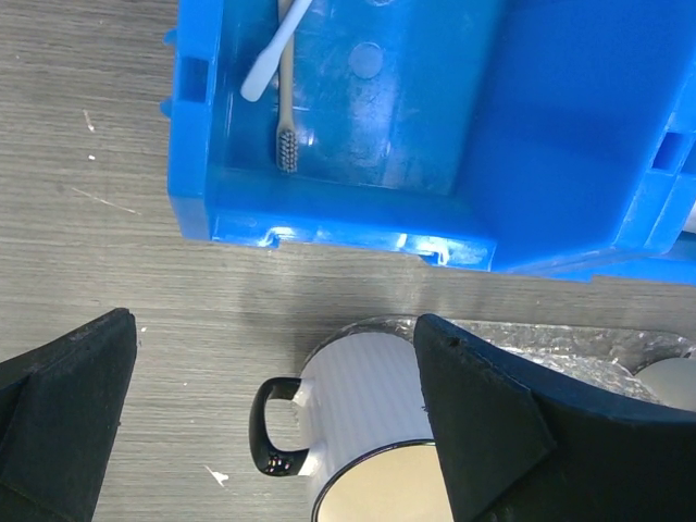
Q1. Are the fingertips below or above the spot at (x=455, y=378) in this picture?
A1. Above.

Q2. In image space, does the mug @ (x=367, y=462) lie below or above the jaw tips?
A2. Below.

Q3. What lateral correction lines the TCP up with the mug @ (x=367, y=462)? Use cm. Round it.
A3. 4 cm to the right.

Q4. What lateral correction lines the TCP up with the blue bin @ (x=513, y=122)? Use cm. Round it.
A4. 11 cm to the right.

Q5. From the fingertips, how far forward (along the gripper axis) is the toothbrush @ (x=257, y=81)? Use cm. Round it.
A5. 11 cm.

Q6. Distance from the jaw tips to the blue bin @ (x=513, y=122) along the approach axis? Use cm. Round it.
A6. 10 cm.

